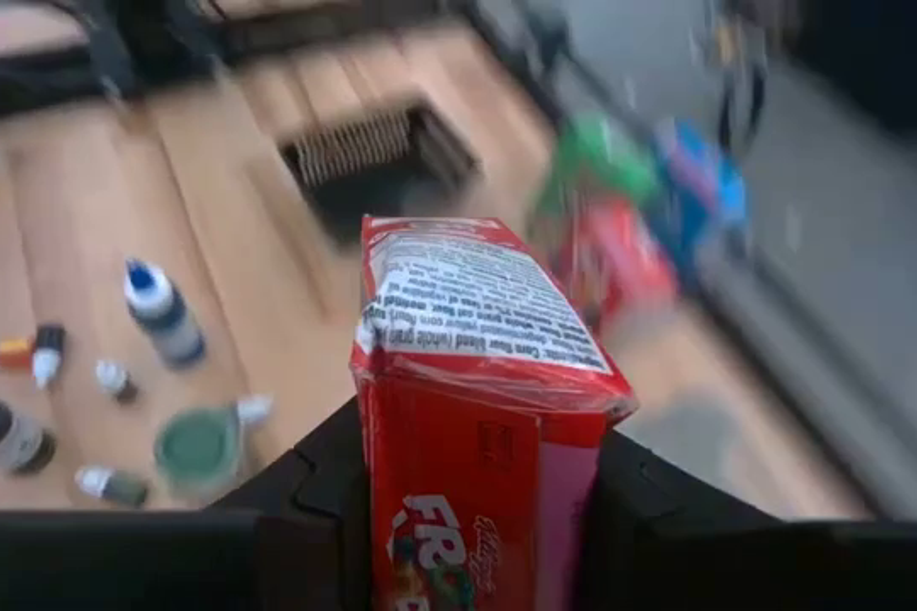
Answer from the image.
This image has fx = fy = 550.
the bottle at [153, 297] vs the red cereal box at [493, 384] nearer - the red cereal box
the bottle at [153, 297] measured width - 3.2 centimeters
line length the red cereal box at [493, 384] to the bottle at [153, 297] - 33.8 centimeters
